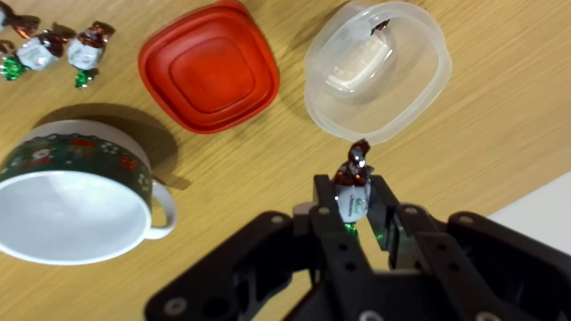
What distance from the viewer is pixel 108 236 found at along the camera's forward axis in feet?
1.033

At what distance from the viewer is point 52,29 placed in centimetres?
24.9

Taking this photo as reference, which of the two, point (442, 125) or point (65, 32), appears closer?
point (65, 32)

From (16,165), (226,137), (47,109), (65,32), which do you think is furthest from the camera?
(226,137)

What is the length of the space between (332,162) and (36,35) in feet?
1.078

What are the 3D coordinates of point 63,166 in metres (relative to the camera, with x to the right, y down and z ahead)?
(-0.158, 0.004, 0.231)

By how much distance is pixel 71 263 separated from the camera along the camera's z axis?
295mm

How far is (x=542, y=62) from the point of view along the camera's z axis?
0.411 m

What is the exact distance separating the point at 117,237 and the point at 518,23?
18.68 inches

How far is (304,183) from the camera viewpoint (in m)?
0.451

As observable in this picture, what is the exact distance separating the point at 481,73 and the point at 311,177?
245 mm

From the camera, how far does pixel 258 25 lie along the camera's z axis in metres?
0.289

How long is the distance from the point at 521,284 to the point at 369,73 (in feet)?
0.939

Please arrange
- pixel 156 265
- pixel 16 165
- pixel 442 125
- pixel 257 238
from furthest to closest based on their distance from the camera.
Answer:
pixel 156 265, pixel 442 125, pixel 16 165, pixel 257 238

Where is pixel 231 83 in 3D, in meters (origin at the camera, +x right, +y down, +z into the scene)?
(-0.053, -0.074, 0.311)

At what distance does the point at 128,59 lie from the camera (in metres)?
0.278

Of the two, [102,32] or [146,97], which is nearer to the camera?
[102,32]

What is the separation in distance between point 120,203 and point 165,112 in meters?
0.101

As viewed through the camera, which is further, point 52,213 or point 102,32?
point 52,213

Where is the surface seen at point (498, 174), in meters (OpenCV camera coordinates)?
(0.368, 0.023, 0.573)

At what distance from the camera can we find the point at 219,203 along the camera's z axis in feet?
1.418

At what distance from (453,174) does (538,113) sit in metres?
0.143

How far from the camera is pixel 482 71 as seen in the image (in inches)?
15.59
